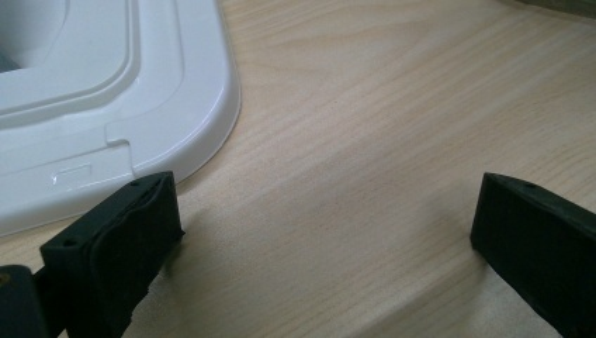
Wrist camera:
Looking through the camera, the white lid at (106, 90) is about 11.2 centimeters away.
The range from the camera to point (100, 97) is 11.1 centimeters.
From where the picture was taken, point (561, 257) is about 6.2 centimeters away.
